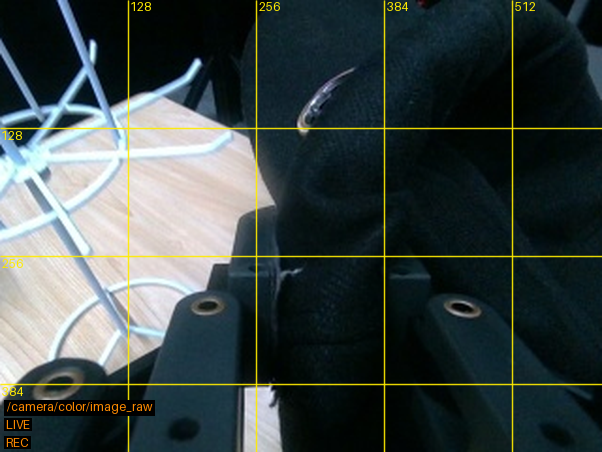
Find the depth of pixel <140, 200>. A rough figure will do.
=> 479mm
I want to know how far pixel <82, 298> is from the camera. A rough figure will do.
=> 395mm
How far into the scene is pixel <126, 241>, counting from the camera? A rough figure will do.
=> 433mm
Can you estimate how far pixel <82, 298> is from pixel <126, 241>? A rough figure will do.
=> 74mm
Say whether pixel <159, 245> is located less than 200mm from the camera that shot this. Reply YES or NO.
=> NO
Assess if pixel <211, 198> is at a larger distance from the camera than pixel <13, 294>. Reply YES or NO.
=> YES
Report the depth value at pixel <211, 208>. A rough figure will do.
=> 473mm
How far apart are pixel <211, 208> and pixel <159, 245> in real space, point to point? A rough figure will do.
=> 77mm
